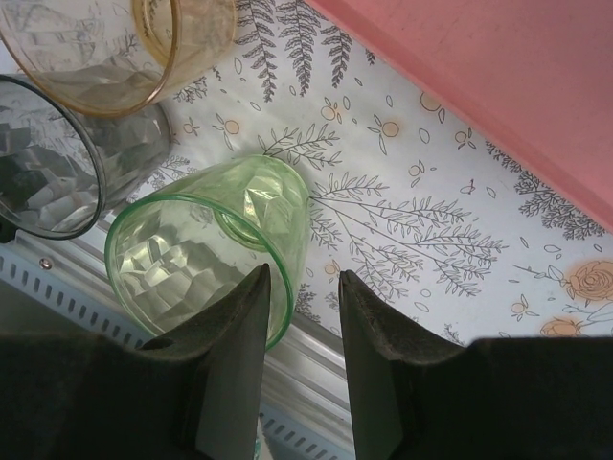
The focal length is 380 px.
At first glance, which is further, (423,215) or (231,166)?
(423,215)

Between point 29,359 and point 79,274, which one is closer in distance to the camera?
point 29,359

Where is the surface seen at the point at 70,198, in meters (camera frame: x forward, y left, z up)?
(0.200, 0.128, 0.016)

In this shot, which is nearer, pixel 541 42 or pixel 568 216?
pixel 541 42

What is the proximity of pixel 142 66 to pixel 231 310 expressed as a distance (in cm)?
17.5

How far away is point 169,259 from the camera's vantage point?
19.1cm

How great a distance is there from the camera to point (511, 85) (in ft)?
0.57

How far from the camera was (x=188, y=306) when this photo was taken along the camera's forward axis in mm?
188

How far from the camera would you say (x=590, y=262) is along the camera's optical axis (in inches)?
8.19

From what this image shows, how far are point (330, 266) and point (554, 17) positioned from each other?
170 mm

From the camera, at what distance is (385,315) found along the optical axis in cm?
9.5

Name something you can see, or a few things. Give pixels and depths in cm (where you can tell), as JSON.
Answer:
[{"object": "green glass", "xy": [206, 253]}, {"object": "metal table rail", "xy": [316, 368], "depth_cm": 29.1}]

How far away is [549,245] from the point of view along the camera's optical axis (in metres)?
0.21

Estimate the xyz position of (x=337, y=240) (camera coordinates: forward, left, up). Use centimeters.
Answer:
(23.5, -1.8, -0.7)

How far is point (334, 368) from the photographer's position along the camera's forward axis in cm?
28.7

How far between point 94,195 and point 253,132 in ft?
0.30

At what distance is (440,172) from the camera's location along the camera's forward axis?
203 millimetres

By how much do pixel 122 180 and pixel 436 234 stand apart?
169mm
